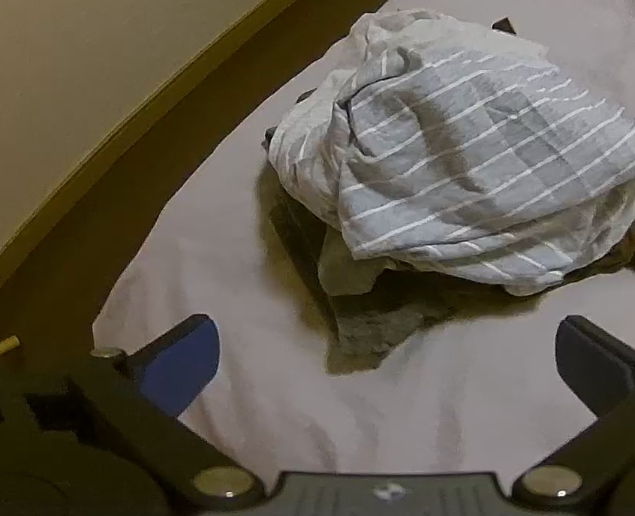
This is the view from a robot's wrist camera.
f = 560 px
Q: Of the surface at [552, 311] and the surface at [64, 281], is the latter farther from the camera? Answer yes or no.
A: yes
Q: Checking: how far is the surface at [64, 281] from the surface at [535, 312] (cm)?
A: About 107.9 cm, straight-line.
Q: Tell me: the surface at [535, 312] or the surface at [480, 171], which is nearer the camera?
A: the surface at [480, 171]
